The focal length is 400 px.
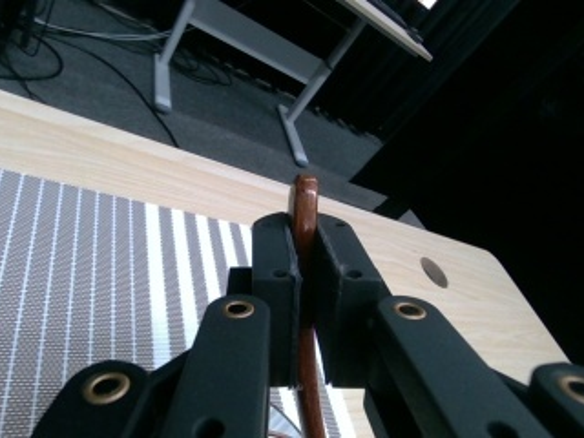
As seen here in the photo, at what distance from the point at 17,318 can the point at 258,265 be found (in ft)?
0.643

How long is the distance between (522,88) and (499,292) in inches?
45.39

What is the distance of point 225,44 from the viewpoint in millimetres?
2190

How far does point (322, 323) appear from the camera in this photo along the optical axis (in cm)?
8.8

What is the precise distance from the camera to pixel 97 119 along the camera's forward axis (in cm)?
134.7

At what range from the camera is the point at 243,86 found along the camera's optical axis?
2227mm

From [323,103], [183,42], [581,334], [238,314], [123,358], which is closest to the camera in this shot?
[238,314]

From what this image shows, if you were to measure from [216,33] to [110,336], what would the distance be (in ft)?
6.066

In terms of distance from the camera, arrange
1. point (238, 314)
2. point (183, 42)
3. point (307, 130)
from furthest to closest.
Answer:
point (307, 130) → point (183, 42) → point (238, 314)

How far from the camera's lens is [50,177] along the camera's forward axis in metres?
0.279

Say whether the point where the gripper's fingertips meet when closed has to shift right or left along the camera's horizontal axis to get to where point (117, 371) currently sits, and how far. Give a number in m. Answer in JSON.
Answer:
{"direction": "left", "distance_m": 0.026}

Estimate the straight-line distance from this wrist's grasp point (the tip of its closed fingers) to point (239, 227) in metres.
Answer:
0.262

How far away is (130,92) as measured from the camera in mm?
1562

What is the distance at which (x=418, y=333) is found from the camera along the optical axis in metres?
0.065

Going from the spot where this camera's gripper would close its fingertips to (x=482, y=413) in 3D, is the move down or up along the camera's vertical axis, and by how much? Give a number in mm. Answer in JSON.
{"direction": "down", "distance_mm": 16}

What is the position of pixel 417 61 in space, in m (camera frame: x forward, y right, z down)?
(2.464, 0.756, -0.961)

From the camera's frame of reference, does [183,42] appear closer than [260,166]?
No

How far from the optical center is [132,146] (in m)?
0.354

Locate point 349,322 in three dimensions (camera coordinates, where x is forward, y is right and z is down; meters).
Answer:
(0.080, 0.011, 0.020)

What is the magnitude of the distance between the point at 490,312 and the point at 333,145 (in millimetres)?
1940

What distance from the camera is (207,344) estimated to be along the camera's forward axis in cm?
6.0

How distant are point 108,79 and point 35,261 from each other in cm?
154.1

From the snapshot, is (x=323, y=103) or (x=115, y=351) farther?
(x=323, y=103)

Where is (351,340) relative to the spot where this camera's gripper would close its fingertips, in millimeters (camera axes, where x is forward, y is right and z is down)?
(-33, 11, 17)

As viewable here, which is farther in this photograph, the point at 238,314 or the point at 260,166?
the point at 260,166

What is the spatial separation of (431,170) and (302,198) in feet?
5.791

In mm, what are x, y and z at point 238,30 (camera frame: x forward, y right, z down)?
(1835, -254, -884)
